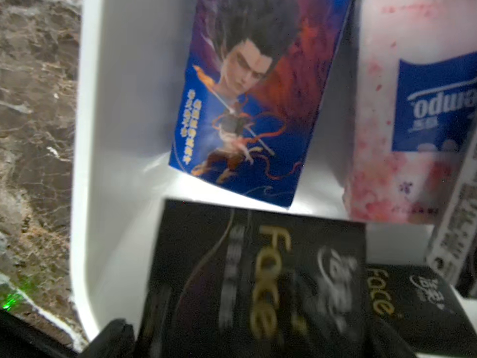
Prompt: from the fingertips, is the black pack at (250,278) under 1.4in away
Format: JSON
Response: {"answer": true}

